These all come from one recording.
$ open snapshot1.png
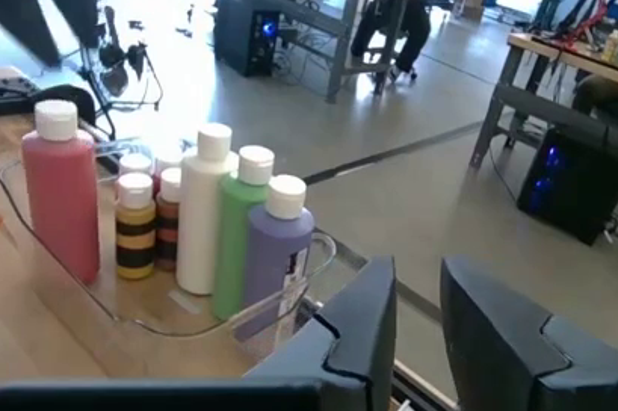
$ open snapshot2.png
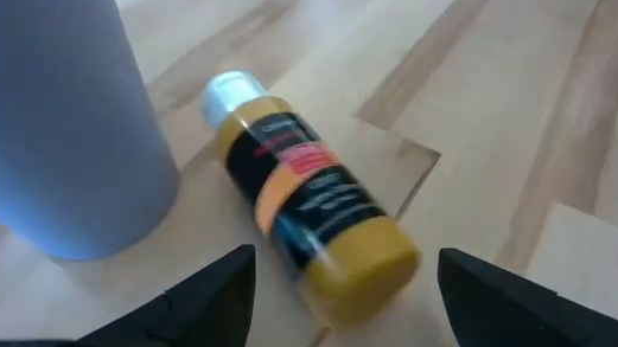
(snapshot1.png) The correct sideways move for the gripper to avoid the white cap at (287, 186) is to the right.
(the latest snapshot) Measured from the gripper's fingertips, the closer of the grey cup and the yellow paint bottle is the yellow paint bottle.
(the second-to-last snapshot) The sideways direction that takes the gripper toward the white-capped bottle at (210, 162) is left.
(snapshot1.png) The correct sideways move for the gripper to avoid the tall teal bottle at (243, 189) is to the right.
